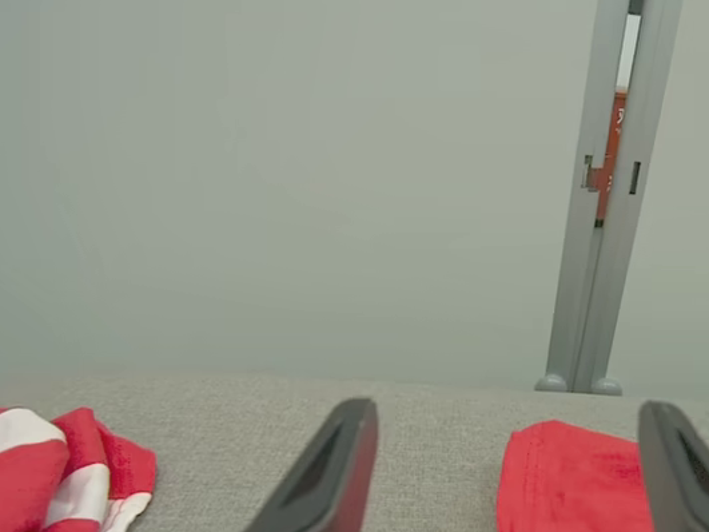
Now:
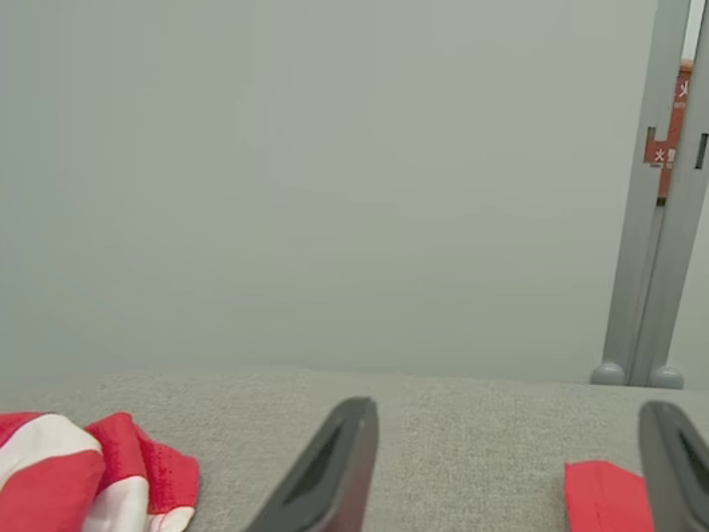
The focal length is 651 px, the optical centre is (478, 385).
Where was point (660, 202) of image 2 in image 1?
[597, 224]
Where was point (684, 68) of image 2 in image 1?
[619, 97]
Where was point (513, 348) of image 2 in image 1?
[461, 359]
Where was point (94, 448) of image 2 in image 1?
[59, 438]
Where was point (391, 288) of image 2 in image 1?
[344, 301]
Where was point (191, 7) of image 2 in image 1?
[153, 33]
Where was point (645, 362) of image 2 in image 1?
[586, 374]
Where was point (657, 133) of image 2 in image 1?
[594, 160]
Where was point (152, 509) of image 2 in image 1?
[113, 494]
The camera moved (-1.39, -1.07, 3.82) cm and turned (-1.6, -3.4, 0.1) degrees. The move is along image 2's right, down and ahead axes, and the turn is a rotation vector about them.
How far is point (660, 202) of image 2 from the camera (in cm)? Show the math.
Match in image 1: (597, 224)
Lens distortion: small
Corrected for the turn = (597, 224) rotated by (1.6, 3.4, -0.1) degrees = (638, 202)
Parallax in x = 638 − 660 = -22 px
Pixels from centre = 638 − 478 = 160 px
Depth = (focal length × move right − pixels from centre × move ahead) ÷ parallax = (651 × (-1.39) − 160 × 3.82) ÷ (-22) = (-904.89 − 611.2) ÷ (-22) = -1516.09 ÷ (-22) = 68.9 cm
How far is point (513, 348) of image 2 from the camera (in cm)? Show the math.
Match in image 1: (461, 359)
Lens distortion: small
Corrected for the turn = (461, 359) rotated by (1.6, 3.4, -0.1) degrees = (500, 341)
Parallax in x = 500 − 513 = -13 px
Pixels from centre = 500 − 478 = 22 px
Depth = (focal length × move right − pixels from centre × move ahead) ÷ parallax = (651 × (-1.39) − 22 × 3.82) ÷ (-13) = (-904.89 − 84.04) ÷ (-13) = -988.93 ÷ (-13) = 76.1 cm
